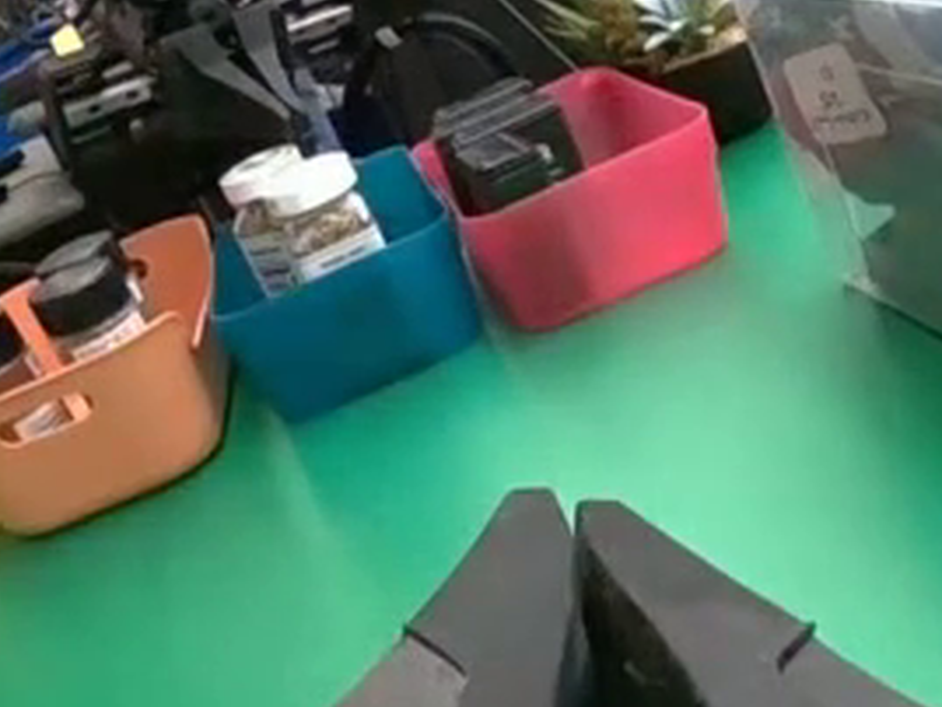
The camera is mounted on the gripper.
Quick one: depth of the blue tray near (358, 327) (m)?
The scene depth at the blue tray near (358, 327) is 0.555m.

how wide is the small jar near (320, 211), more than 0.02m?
Yep

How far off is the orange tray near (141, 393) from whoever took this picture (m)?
The image puts the orange tray near (141, 393) at a depth of 0.543m.

